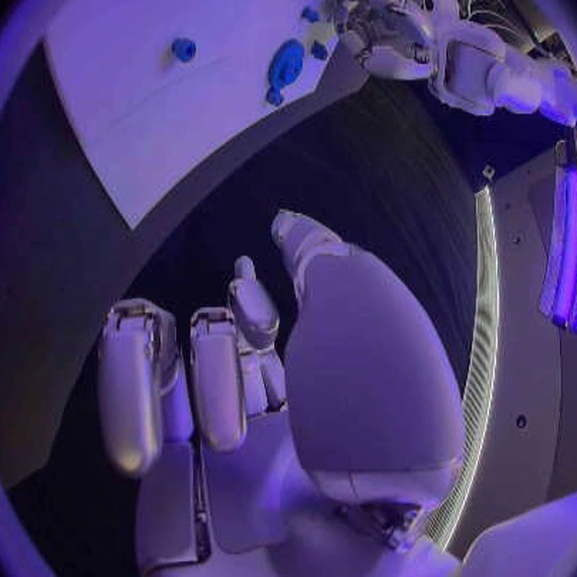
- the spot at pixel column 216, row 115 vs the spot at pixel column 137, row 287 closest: spot at pixel column 216, row 115
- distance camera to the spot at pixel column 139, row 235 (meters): 0.201
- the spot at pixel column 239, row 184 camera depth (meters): 0.337
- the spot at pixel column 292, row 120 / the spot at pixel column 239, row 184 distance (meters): 0.189
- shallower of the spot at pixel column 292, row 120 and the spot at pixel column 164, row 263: spot at pixel column 164, row 263
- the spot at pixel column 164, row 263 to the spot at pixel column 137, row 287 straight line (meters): 0.052
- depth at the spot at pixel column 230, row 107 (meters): 0.188
